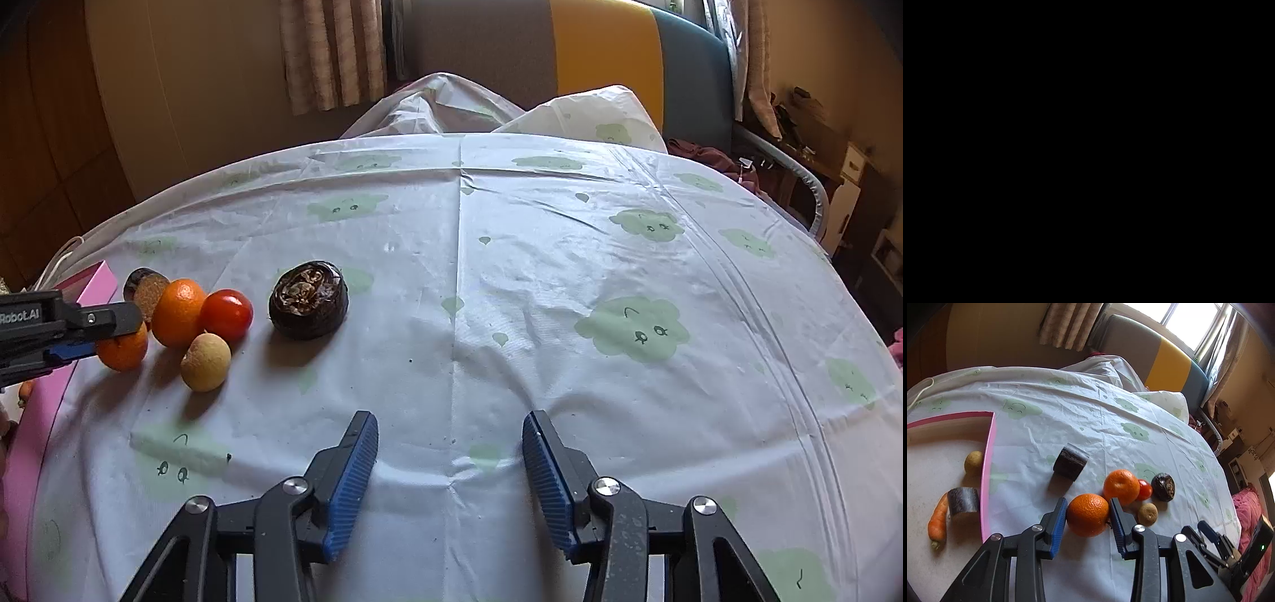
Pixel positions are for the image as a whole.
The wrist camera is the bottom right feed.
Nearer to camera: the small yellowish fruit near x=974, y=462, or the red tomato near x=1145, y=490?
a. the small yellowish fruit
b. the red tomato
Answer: a
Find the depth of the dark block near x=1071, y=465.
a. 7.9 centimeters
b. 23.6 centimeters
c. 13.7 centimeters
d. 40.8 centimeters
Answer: c
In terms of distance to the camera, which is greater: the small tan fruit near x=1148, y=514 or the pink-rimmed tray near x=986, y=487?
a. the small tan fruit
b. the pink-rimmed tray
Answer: a
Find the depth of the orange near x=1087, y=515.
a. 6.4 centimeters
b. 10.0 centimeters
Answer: b
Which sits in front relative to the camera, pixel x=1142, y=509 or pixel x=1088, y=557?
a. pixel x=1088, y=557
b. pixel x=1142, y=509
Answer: a
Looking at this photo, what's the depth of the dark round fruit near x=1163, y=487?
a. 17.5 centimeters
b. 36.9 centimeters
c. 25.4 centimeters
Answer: a
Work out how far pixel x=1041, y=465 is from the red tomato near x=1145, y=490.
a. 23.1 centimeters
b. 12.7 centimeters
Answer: b
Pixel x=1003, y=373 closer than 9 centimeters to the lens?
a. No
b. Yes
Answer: a
